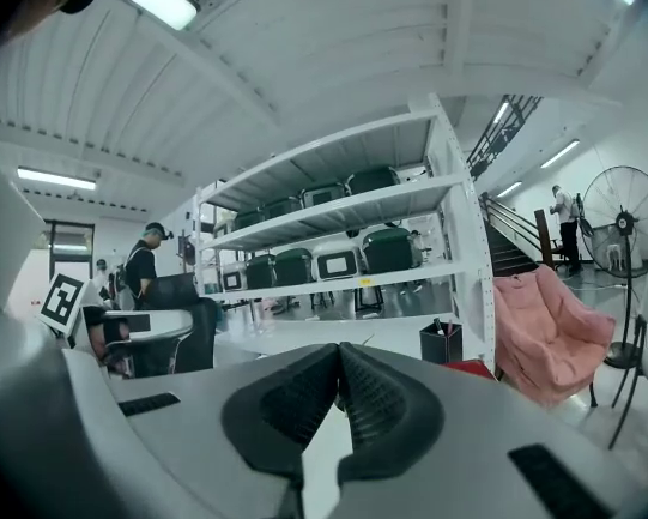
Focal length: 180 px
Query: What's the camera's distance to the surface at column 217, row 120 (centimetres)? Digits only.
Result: 166.6
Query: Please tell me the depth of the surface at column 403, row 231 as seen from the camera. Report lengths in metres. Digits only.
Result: 0.956
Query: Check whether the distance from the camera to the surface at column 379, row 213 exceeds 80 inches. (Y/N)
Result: N
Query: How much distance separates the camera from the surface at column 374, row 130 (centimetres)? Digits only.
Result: 88.9
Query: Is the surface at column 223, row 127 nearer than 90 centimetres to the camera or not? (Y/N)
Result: N
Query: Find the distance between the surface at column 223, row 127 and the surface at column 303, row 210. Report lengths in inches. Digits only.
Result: 75.2
